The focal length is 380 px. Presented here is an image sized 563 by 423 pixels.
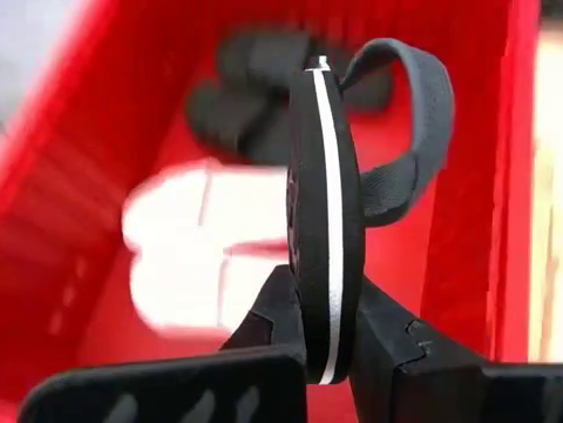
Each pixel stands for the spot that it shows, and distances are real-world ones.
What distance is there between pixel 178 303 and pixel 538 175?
491mm

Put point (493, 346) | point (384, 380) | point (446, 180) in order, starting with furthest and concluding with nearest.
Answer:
point (446, 180)
point (493, 346)
point (384, 380)

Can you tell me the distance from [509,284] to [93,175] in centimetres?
41.1

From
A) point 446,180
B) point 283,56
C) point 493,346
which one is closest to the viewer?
point 493,346

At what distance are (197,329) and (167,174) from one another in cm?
22.1

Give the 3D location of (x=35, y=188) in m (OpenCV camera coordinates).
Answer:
(-0.225, -0.021, 0.350)

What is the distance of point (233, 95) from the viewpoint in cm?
52.0

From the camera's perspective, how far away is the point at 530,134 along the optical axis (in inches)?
11.80

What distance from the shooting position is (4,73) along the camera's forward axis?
2.274ft

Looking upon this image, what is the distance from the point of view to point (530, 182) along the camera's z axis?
0.28 meters

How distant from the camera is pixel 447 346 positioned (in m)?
0.06

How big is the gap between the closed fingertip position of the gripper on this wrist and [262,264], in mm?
364

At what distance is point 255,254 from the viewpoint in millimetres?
475

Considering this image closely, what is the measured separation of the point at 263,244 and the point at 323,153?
1.273 ft

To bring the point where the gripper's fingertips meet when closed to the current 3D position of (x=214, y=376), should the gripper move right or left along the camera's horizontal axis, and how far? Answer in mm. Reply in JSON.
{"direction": "left", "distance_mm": 19}

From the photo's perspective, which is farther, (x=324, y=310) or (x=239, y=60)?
(x=239, y=60)

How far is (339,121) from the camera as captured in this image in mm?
85

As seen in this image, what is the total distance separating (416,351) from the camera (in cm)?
6.1

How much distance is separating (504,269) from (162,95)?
0.46 meters

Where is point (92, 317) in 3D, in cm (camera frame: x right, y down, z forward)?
(-23.3, 13.1, 46.9)

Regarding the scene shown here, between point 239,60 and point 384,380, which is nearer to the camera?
point 384,380

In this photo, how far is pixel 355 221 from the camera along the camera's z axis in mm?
78

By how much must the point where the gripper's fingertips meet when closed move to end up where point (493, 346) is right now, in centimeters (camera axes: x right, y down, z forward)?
(13.2, 7.2, 14.5)

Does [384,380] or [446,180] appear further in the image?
[446,180]

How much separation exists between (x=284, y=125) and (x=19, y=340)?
384mm

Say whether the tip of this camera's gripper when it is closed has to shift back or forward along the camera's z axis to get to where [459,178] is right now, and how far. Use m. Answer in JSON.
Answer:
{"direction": "forward", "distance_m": 0.291}

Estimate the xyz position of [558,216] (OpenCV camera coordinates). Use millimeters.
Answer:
(351, 7, 467)
